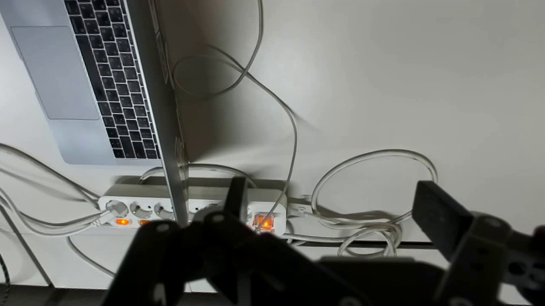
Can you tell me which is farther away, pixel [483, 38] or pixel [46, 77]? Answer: pixel [46, 77]
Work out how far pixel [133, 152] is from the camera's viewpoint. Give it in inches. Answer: 19.9 inches
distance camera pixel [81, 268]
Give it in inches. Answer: 27.2 inches
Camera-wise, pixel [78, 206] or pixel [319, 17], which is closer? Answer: pixel [319, 17]
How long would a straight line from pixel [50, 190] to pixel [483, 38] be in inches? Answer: 28.6 inches
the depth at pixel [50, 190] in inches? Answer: 22.6 inches
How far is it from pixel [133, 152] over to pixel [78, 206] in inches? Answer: 7.7 inches
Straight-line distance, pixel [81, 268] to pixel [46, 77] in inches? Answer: 17.6 inches
